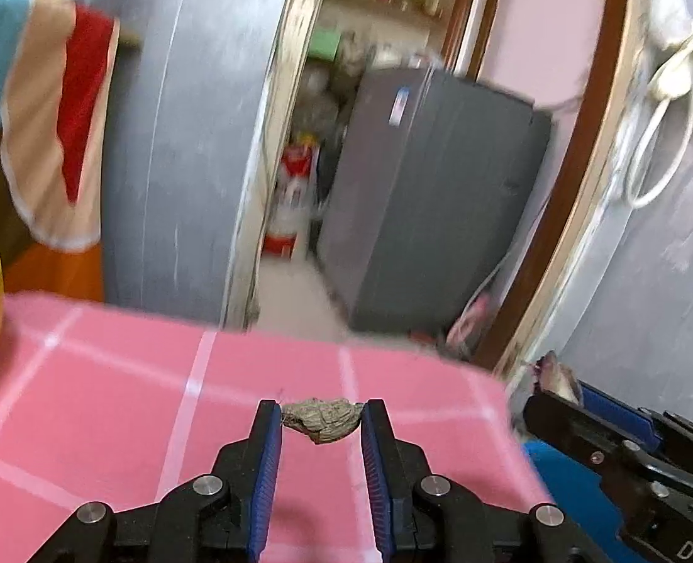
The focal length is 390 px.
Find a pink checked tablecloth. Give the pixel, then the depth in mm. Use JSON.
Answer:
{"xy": [77, 456], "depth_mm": 144}

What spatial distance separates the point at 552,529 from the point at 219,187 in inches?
23.58

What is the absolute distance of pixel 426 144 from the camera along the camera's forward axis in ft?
3.153

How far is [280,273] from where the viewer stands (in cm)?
145.0

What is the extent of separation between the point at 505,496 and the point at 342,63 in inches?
65.71

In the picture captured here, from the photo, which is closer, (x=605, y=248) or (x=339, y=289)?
(x=605, y=248)

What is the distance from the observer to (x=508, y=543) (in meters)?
0.062

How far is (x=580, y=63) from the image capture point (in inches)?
35.64

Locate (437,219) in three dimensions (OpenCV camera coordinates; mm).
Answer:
(261, -180, 1079)

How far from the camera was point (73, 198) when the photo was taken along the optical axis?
349 millimetres

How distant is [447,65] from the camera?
1594 mm

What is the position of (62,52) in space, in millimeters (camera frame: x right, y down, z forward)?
(-248, -216, 231)

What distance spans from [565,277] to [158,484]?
898mm

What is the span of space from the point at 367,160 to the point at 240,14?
749mm

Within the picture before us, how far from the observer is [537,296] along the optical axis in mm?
860

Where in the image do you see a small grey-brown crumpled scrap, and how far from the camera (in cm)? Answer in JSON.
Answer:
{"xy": [323, 419], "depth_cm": 11.8}

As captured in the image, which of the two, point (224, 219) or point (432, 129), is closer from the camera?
point (224, 219)

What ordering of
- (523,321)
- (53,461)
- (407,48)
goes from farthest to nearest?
(407,48), (523,321), (53,461)

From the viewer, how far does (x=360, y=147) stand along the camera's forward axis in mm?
1220
